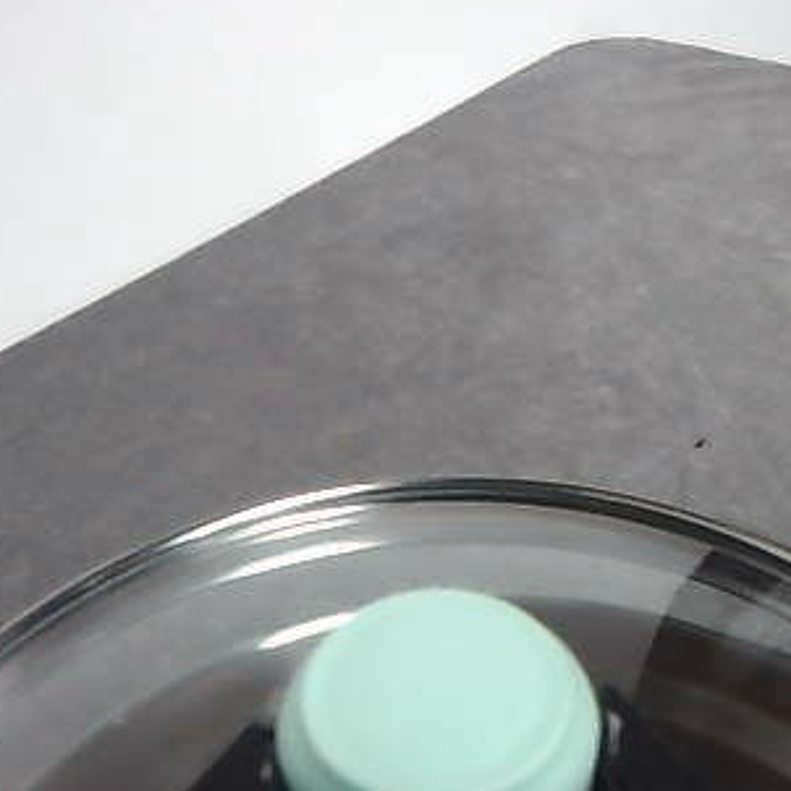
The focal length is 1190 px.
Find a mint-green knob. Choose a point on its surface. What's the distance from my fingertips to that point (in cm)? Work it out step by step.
Where the fingertips would meet: pixel (450, 737), depth ≈ 12.3 cm
Mint-green knob: pixel (436, 726), depth ≈ 10.6 cm
Forward = object depth − fingertip depth = 10.6 − 12.3 = -1.7 cm
Right of the fingertips ≈ -0.1 cm
Down from the fingertips ≈ -0.5 cm
Straight-line distance = √(forward² + right² + down²) = √((-1.7)² + (-0.1)² + (-0.5)²) = 1.8 cm
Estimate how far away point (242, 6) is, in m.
0.575
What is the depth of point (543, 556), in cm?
18.9
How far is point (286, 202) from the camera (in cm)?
63.5
